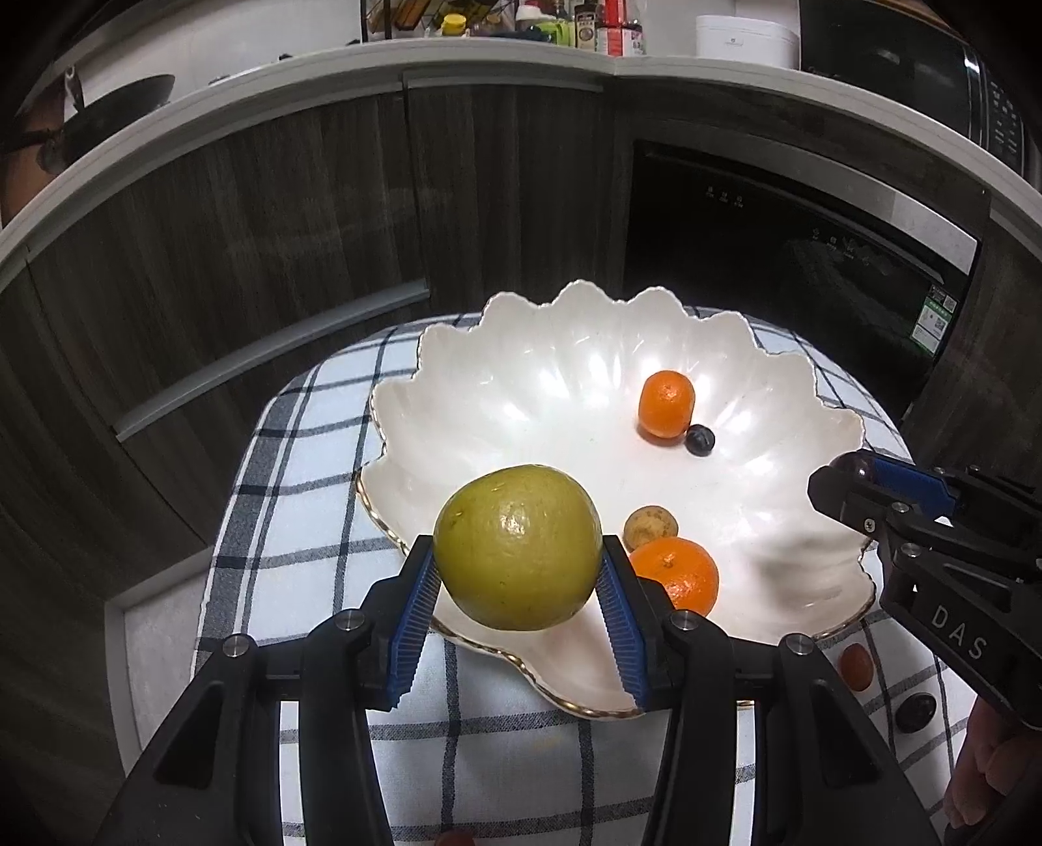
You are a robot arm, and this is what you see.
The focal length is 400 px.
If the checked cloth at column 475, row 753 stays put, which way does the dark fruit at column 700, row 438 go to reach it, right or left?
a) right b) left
b) left
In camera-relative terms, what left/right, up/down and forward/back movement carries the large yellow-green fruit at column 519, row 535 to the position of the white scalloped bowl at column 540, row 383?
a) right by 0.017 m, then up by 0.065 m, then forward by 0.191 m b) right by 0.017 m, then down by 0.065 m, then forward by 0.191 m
a) right by 0.017 m, then up by 0.065 m, then forward by 0.191 m
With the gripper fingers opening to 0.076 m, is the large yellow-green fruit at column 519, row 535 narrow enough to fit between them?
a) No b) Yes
b) Yes
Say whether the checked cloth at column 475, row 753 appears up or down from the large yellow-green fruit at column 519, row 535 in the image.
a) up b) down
b) down
